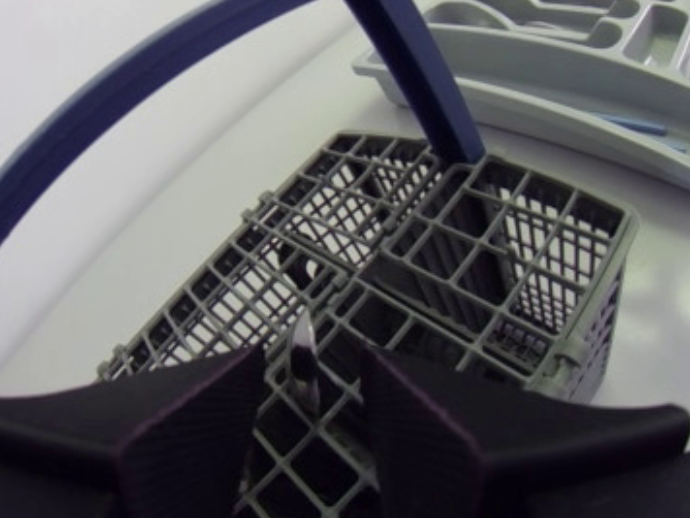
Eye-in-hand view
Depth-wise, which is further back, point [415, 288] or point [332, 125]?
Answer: point [332, 125]
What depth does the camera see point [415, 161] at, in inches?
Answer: approx. 6.7 inches
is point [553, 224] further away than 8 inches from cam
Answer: no
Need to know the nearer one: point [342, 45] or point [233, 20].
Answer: point [233, 20]
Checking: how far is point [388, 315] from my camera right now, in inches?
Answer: approx. 5.8 inches
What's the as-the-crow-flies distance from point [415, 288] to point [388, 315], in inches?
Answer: approx. 0.5 inches
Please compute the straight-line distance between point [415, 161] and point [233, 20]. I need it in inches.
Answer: approx. 4.2 inches
